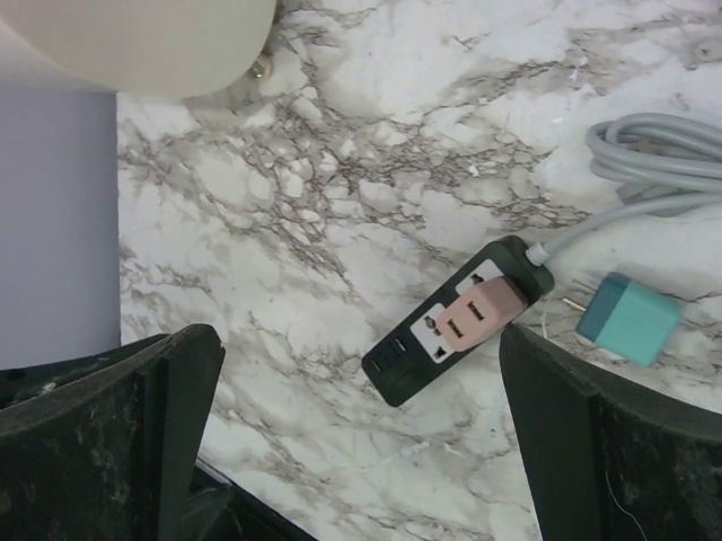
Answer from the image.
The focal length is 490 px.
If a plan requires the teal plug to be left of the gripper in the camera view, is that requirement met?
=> no
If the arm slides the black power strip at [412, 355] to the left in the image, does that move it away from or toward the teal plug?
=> away from
